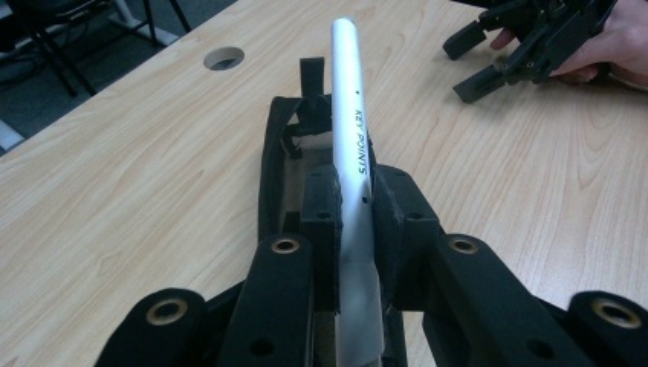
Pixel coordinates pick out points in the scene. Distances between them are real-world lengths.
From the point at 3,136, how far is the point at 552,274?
5.502 ft

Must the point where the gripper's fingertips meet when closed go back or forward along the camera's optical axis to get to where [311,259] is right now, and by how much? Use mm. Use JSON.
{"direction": "back", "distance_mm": 43}

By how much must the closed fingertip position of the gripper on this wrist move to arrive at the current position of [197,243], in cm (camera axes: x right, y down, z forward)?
(-10.7, 3.9, 14.1)

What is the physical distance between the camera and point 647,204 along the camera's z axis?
0.253 meters

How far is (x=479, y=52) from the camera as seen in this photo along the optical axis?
376 mm

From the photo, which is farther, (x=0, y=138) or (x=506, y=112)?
(x=0, y=138)

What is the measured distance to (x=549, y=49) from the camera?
26.5cm

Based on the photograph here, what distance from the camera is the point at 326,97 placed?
248mm

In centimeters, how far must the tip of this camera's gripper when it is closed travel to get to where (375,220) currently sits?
1.5

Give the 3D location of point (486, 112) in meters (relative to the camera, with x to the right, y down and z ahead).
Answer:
(0.157, -0.069, 0.319)

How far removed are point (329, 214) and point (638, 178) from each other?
1.032 feet

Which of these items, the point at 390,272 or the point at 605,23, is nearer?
the point at 390,272

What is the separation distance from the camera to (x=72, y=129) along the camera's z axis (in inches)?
13.44

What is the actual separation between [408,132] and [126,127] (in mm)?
283

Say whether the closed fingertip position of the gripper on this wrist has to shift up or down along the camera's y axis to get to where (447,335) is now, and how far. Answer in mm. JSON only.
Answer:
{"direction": "down", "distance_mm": 24}

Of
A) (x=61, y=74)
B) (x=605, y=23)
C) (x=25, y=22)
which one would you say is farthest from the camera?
(x=61, y=74)

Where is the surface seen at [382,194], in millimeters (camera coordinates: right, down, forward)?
(16, 3, 93)

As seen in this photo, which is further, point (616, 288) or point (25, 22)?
point (25, 22)

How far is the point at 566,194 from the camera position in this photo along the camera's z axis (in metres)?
0.261

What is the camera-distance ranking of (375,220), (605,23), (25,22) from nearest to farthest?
(375,220)
(605,23)
(25,22)

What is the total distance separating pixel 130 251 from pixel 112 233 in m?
0.027

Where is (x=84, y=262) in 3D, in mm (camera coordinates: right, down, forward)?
(-183, 60, 251)

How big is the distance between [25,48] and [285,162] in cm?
186.8

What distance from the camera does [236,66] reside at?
391 millimetres

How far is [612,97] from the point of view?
323 millimetres

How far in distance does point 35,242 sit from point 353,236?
29.3 centimetres

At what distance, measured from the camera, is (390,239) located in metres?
0.084
